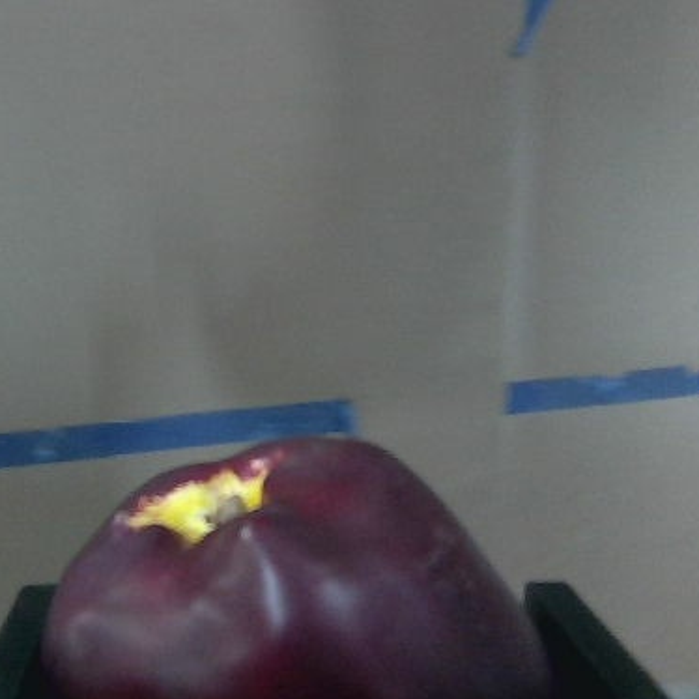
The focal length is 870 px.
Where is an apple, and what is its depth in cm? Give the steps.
Position in the image: (283, 595)
Endpoints: (57, 591), (509, 591)
Apparent span = 509 - 57 = 452 px
Physical span ~ 8.1 cm
Depth = focal length * physical span / apparent span = 870 * 8.1 / 452 = 15.6 cm
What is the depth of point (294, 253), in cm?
24.1
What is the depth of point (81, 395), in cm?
23.8
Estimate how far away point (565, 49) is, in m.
0.24
